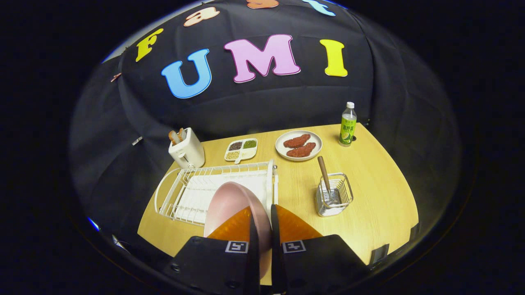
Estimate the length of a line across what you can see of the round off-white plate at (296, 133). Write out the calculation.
Actual span ≈ 20.1 cm
Edges: (275, 145), (321, 145)
Apparent span = 321 − 275 = 46 px
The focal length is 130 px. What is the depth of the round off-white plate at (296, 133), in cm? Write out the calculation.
Distance = focal length × actual span / apparent span = 130 × 20.1 / 46 = 56.8 cm
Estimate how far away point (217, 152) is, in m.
0.66
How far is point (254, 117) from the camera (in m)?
0.71
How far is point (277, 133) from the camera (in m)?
0.68
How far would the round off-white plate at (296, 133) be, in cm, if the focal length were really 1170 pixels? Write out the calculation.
Distance = focal length × actual span / apparent span = 1170 × 20.1 / 46 = 511.2 cm
